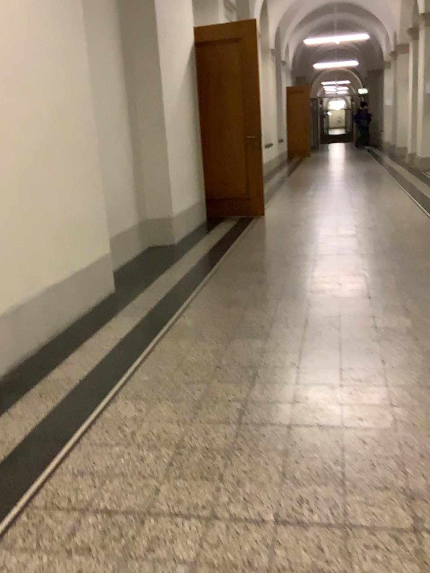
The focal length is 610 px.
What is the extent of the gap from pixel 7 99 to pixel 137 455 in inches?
76.2

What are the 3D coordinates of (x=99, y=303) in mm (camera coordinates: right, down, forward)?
(-814, 118, 4306)

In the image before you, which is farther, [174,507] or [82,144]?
[82,144]

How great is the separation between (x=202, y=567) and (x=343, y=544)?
0.40 meters

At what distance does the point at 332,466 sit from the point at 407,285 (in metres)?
2.37

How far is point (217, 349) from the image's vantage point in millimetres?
3316

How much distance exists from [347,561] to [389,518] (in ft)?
0.78

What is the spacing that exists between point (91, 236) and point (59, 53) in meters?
1.19

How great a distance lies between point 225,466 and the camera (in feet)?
7.00

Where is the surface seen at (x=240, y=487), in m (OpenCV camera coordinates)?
(0.08, 0.66, 2.01)

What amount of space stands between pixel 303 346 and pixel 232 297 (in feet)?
3.46

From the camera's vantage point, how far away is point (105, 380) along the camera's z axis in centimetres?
299

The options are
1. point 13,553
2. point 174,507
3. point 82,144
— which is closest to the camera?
point 13,553

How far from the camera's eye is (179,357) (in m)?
3.23

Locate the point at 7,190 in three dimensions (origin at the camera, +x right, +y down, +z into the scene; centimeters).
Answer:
(-105, -48, 310)

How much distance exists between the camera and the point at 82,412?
2.64 meters

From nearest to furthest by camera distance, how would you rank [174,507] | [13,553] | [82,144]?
[13,553]
[174,507]
[82,144]

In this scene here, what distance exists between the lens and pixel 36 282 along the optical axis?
343 cm

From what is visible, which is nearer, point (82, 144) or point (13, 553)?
point (13, 553)

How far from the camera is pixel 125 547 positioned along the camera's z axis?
1.75m

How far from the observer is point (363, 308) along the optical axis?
3790 millimetres

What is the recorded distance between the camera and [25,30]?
10.7ft
